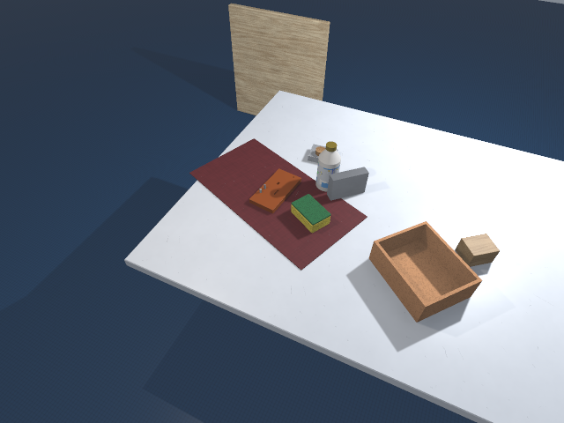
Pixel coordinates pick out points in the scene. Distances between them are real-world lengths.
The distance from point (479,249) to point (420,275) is 6.2 inches.
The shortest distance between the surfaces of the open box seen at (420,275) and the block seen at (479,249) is 2.0 inches.
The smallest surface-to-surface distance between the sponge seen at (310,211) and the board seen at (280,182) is 1.5 inches.
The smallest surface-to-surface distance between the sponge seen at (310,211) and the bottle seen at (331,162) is 2.6 inches.
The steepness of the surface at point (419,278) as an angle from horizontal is 0°.
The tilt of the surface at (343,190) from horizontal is 90°.
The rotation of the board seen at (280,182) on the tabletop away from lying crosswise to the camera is 58°.
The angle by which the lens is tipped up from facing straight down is 43°.
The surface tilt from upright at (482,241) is 90°.
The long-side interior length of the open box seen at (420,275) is 7.0 inches.
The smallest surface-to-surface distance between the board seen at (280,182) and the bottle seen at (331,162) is 1.8 inches.
